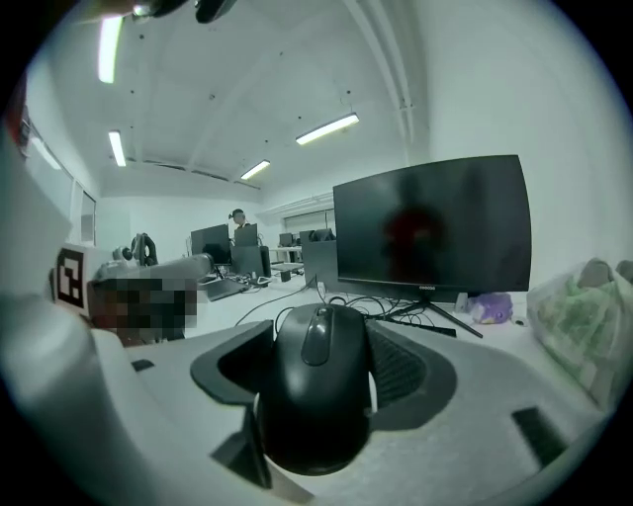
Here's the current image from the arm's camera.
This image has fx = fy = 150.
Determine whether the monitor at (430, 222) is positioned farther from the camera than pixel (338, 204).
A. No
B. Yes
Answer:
A.
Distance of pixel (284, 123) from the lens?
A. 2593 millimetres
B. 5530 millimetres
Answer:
A.
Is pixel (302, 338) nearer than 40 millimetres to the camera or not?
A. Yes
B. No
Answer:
B.
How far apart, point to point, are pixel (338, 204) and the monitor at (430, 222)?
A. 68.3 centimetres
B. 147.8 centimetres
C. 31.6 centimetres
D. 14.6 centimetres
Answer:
C.
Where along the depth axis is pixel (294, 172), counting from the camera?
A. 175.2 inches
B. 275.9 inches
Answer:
A.
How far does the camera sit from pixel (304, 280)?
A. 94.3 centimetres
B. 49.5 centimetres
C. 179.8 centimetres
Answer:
A.
